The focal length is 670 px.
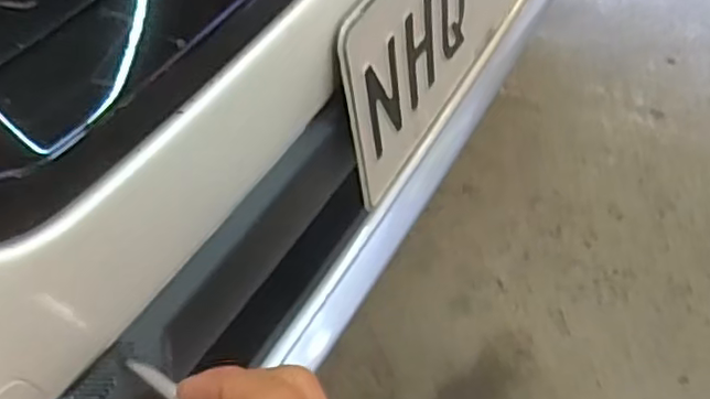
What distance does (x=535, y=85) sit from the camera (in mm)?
1129

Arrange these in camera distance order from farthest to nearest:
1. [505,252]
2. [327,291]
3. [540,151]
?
1. [540,151]
2. [505,252]
3. [327,291]

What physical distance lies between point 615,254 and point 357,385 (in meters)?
0.409

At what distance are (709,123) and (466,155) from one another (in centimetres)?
39.2

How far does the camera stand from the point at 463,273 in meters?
0.919

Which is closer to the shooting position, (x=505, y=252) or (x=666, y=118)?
(x=505, y=252)

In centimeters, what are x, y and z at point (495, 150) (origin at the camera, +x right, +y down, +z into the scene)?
(22.0, -7.4, 104.6)

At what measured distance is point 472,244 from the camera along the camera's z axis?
949 millimetres

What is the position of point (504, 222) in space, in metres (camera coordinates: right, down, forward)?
(0.220, 0.035, 0.973)

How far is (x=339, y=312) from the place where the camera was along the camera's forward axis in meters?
0.497

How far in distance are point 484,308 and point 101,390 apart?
66.4cm

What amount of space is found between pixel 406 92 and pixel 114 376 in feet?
0.772

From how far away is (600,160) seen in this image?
1.028m

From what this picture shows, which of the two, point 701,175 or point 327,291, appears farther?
point 701,175

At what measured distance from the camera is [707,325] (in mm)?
834

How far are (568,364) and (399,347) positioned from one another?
0.215 m

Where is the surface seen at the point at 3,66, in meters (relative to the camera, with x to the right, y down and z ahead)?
(-0.109, -0.040, 0.222)

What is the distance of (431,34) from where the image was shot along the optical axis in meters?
0.428

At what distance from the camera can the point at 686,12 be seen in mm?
1220

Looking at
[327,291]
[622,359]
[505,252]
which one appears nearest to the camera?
[327,291]

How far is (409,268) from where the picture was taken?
922 millimetres

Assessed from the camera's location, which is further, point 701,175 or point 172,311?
point 701,175

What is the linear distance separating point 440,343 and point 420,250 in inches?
5.67
